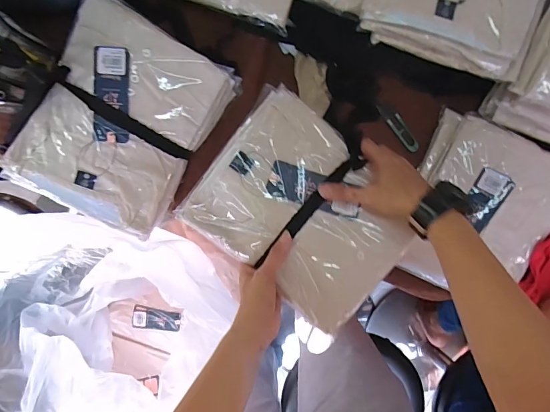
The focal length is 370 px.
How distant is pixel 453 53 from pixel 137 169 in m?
0.463

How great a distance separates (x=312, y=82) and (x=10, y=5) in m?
0.431

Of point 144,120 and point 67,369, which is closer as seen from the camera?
point 144,120

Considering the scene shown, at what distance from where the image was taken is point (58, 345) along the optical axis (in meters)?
0.636

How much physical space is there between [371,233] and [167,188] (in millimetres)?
294

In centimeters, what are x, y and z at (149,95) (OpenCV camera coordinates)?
(-16.6, -14.7, 49.5)

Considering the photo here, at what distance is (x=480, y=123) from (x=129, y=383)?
2.234ft

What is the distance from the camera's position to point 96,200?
50.7 centimetres

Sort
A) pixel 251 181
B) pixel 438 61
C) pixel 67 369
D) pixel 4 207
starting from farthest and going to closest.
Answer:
pixel 4 207, pixel 67 369, pixel 438 61, pixel 251 181

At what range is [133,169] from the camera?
1.678ft

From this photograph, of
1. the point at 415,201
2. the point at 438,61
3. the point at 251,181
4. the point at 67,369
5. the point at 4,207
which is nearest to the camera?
the point at 415,201

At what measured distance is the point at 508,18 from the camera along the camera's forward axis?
0.491m

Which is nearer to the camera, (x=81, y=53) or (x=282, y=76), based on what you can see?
(x=81, y=53)

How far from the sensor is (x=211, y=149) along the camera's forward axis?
1.915 ft

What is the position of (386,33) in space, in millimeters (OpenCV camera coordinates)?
(157, -244, 527)

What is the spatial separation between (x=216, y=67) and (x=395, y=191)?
0.292 m

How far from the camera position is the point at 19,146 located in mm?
508

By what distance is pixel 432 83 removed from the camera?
1.994ft

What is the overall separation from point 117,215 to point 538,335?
501 mm

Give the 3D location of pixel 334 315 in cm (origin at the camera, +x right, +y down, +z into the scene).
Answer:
(7.6, 13.9, 47.5)

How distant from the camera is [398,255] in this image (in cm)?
46.8

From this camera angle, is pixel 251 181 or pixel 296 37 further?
pixel 296 37

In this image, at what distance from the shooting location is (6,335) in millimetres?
754
